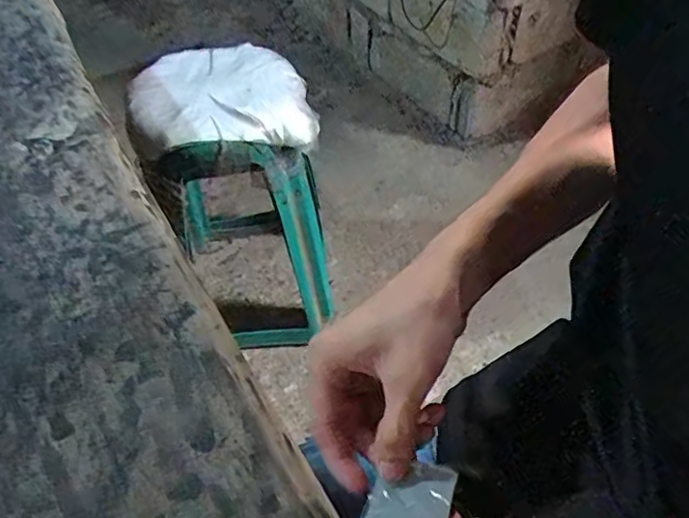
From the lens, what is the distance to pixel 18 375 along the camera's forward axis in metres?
0.400

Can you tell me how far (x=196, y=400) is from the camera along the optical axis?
0.386 meters

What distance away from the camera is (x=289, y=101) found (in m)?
0.985

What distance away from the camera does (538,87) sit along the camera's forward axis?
179.1cm

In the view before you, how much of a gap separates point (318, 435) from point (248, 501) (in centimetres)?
7.5

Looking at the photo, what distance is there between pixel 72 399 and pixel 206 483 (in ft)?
0.379

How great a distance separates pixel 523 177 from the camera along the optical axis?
367 mm

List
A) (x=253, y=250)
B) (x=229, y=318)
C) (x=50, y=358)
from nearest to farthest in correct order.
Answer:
(x=50, y=358), (x=229, y=318), (x=253, y=250)

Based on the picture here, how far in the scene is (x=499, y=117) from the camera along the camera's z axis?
1.763 m

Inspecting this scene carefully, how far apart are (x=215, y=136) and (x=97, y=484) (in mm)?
656

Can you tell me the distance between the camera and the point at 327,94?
2.062m

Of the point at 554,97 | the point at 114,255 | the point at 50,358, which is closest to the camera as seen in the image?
the point at 50,358

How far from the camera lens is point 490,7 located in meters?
1.511

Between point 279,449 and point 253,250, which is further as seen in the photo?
point 253,250

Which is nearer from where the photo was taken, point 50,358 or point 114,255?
point 50,358

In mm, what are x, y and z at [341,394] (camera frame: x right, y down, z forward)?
(-2, 75, 318)

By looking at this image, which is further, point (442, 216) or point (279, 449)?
point (442, 216)

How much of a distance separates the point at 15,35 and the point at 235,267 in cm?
81.3

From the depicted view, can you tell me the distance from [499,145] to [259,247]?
2.806ft

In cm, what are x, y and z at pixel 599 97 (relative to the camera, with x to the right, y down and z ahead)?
(17.4, -11.0, 39.3)

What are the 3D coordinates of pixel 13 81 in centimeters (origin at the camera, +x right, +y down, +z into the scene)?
(-37.6, -20.1, 65.3)

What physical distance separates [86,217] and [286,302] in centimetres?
92.9

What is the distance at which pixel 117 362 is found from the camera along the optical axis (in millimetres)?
408
